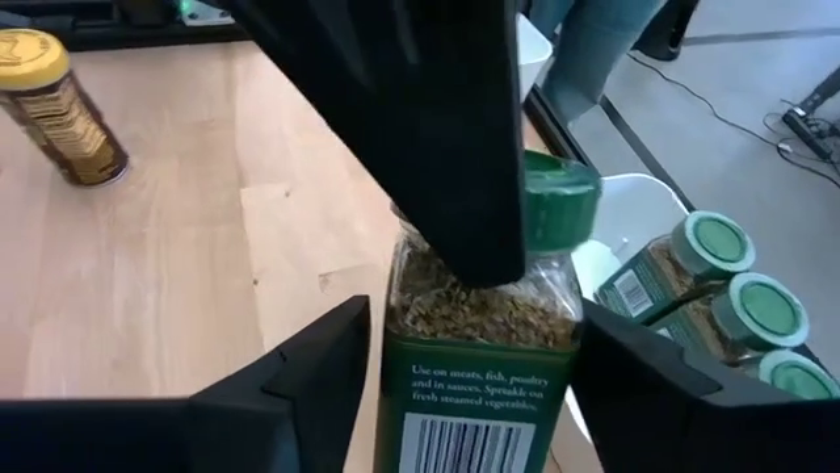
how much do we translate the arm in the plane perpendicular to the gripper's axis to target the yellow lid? Left by 25.7 cm, then up by 7.2 cm
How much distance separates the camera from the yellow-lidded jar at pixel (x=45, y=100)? Approx. 27.7 cm
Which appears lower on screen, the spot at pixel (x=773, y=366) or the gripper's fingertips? The spot at pixel (x=773, y=366)
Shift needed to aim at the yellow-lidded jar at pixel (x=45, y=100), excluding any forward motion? Left by 25.9 cm, then up by 4.4 cm
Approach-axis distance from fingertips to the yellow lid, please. Approx. 19.5 cm
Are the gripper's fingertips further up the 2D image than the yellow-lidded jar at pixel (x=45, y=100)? No
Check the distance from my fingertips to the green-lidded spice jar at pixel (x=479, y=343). Approx. 2.3 cm
